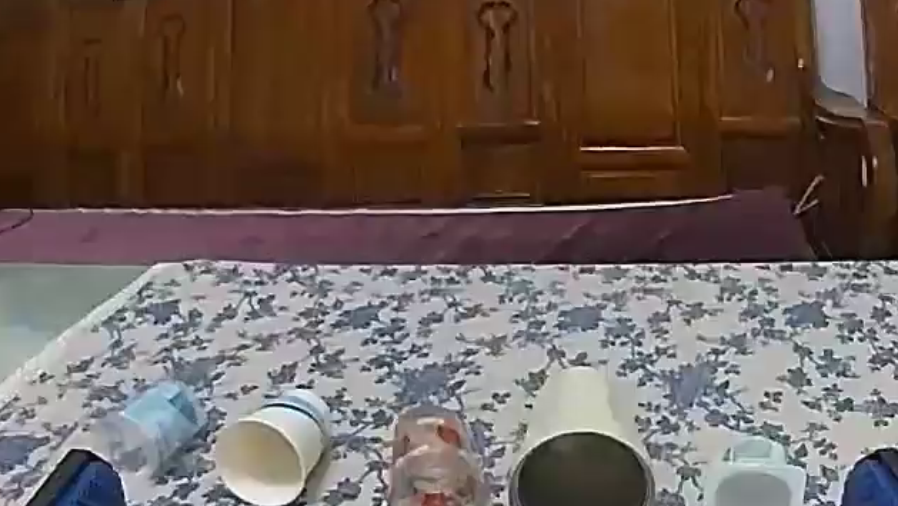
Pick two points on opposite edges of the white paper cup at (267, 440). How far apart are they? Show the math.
Actual span ≈ 6.8 cm
Opposite edges: (230, 420), (314, 467)
Apparent span = sqrt((314 - 230)^2 + (467 - 420)^2) = 96 px
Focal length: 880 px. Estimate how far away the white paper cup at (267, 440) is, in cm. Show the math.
Depth = focal length * actual span / apparent span = 880 * 6.8 / 96 = 62.3 cm
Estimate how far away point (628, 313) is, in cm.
87.8
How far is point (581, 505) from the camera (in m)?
0.55
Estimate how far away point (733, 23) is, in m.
1.57
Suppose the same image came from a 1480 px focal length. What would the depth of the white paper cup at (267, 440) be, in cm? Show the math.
Depth = focal length * actual span / apparent span = 1480 * 6.8 / 96 = 104.8 cm
